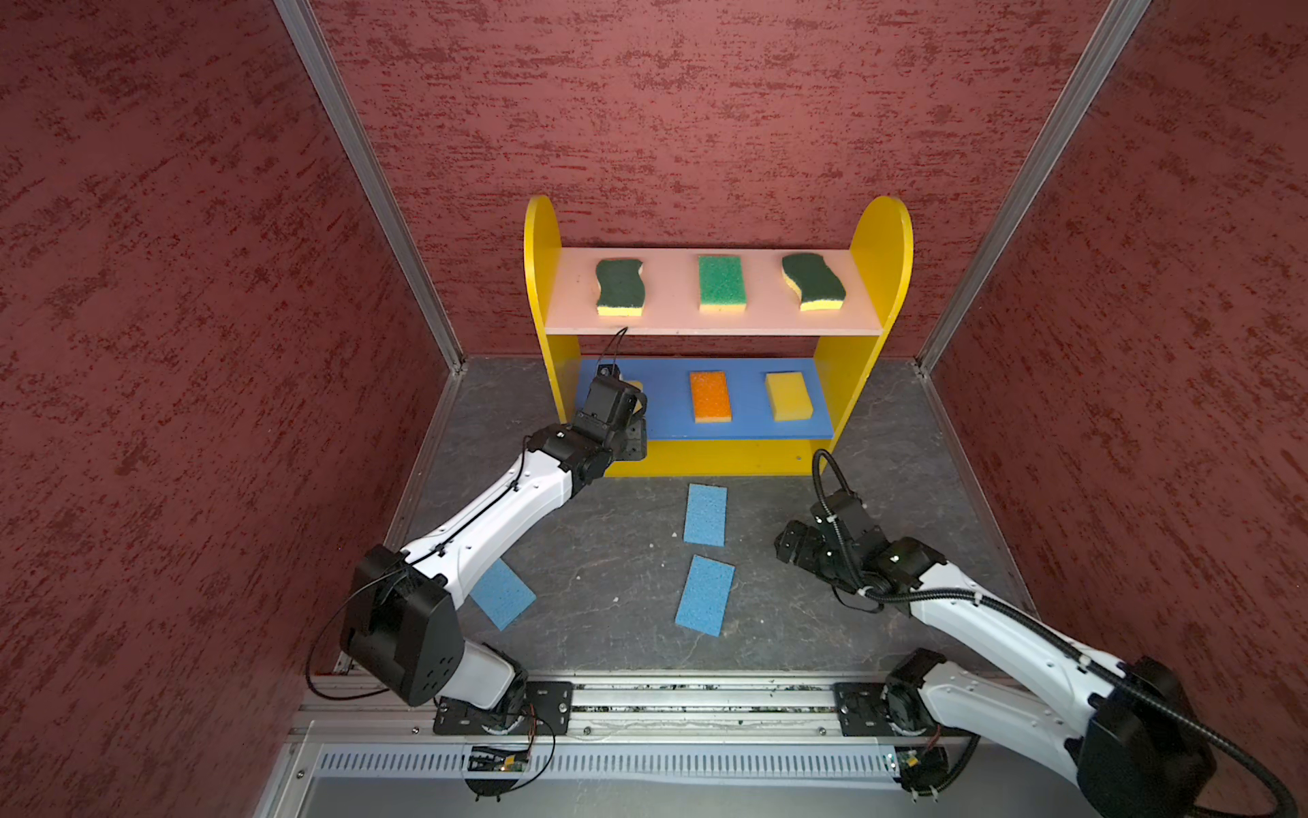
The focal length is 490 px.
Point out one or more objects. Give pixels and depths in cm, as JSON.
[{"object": "yellow sponge", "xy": [791, 399], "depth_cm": 94.1}, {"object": "bright green rectangular sponge", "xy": [722, 289], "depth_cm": 73.2}, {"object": "orange sponge", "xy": [710, 392], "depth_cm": 95.9}, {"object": "aluminium mounting rail", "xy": [325, 709], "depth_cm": 77.8}, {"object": "yellow wooden shelf unit", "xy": [541, 228], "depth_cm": 65.2}, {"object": "white slotted cable duct", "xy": [331, 761], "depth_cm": 72.5}]
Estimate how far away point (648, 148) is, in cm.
86.3
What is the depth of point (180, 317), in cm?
56.8
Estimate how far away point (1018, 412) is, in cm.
95.2
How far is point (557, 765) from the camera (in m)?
0.722
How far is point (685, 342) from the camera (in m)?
1.239
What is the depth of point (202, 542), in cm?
60.2
